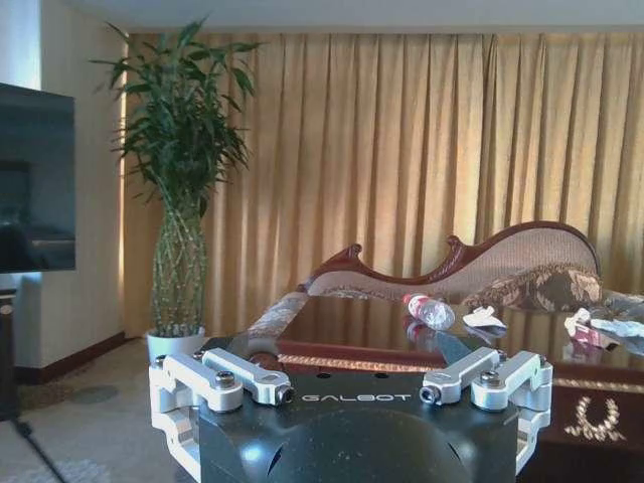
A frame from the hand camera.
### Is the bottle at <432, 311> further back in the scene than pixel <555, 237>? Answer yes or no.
no

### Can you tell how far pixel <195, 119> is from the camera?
Seen from the camera, pixel <195, 119> lies at a depth of 2.18 m.

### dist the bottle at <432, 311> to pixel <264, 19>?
The distance separating the bottle at <432, 311> and pixel <264, 19> is roughly 2.43 m.

